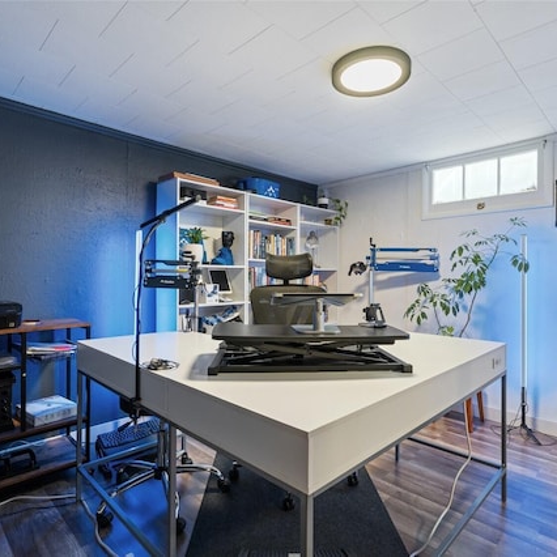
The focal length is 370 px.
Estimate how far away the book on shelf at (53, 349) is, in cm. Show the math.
Opposite edges: (26, 349), (75, 349)
Real size ≈ 31.6 cm
Size in pixels = 75 − 26 = 49 px
Depth = focal length × real size / size in pixels = 370 × 31.6 / 49 = 238.6 cm
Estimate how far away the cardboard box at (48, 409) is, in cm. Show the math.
Opposite edges: (26, 415), (76, 404)
Real size ≈ 33.0 cm
Size in pixels = √((76 − 26)² + (415 − 404)²) = 51 px
Depth = focal length × real size / size in pixels = 370 × 33.0 / 51 = 239.4 cm
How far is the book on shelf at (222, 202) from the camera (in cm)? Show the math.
Opposite edges: (207, 199), (238, 204)
Real size ≈ 28.8 cm
Size in pixels = √((238 − 207)² + (204 − 199)²) = 31 px
Depth = focal length × real size / size in pixels = 370 × 28.8 / 31 = 343.7 cm
